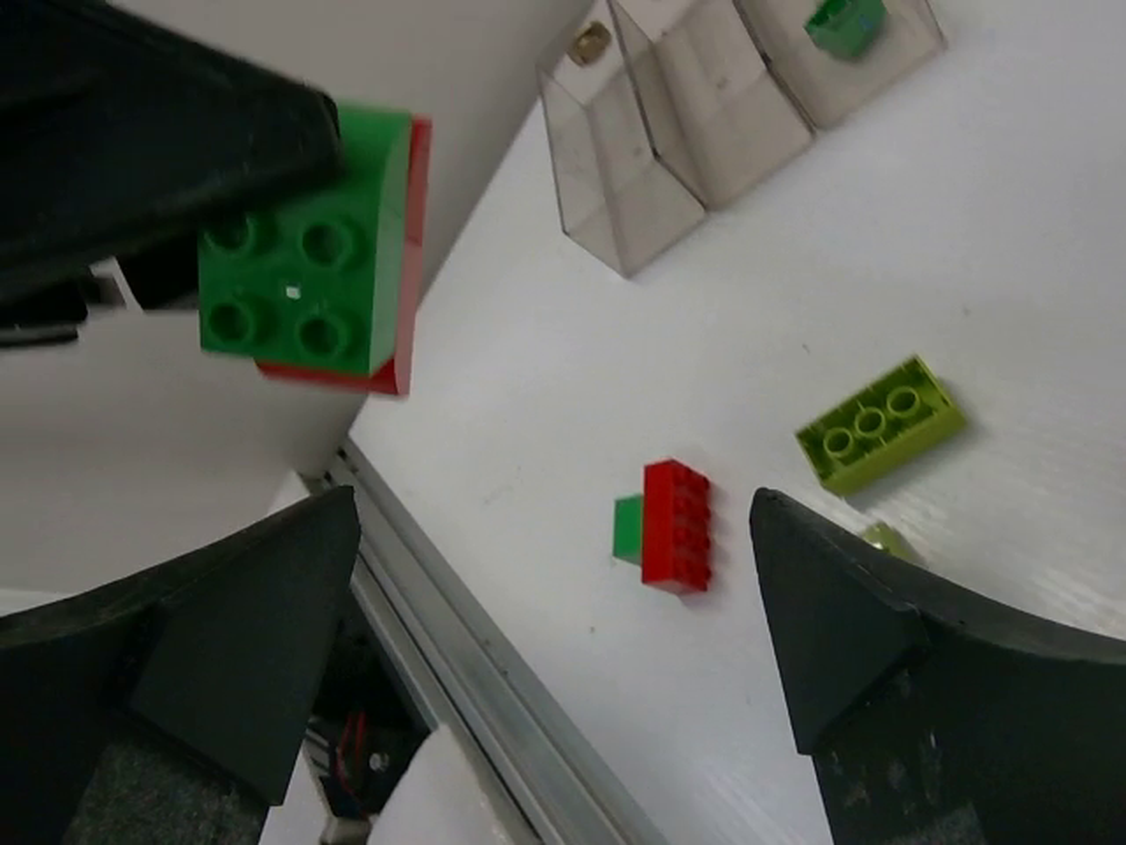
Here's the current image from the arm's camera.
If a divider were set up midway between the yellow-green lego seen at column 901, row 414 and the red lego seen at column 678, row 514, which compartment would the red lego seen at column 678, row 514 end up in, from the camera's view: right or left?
Left
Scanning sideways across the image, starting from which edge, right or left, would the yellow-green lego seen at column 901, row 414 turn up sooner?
Right
